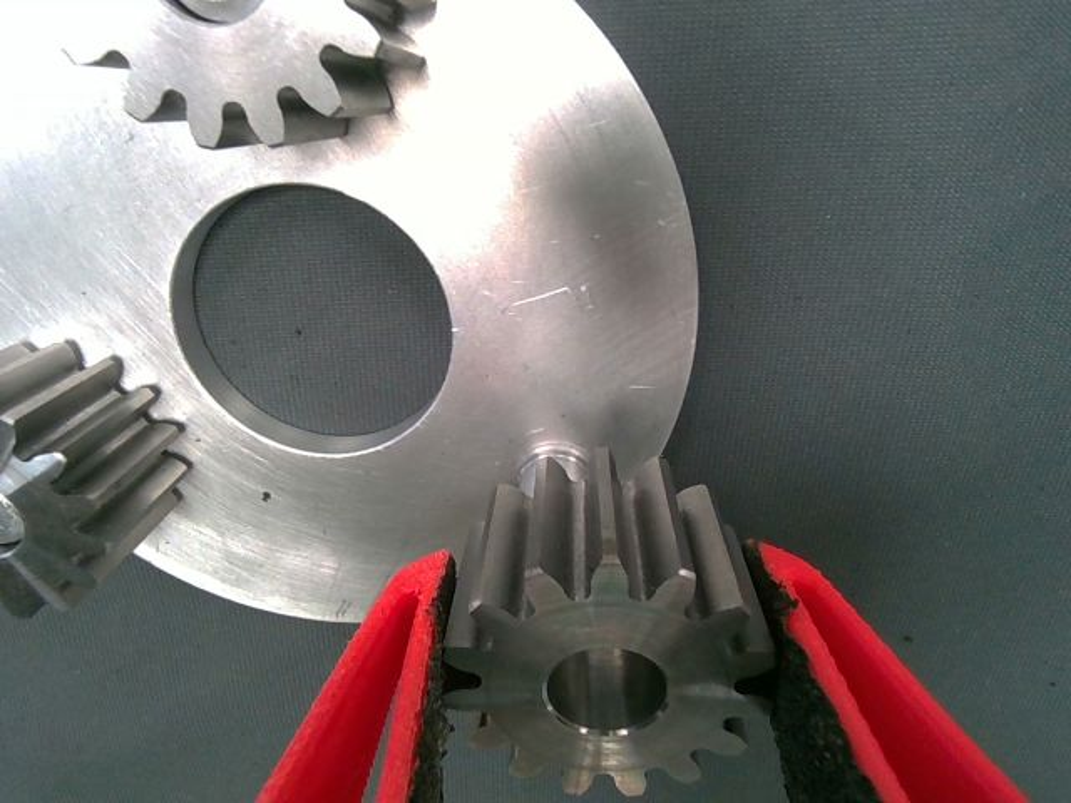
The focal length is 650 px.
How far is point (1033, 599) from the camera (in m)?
0.145
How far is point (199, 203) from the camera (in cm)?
10.7
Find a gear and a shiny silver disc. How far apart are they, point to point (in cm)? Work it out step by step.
Gear: at (608, 626), depth ≈ 7.6 cm
Shiny silver disc: at (519, 159), depth ≈ 10.2 cm
Offset across the image ≈ 6.6 cm
Depth offset = 10.2 - 7.6 = 2.6 cm
Total distance = √(offset across the image² + depth offset²) = √(6.6² + 2.6²) = 7.1 cm
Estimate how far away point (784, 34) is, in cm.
10.0
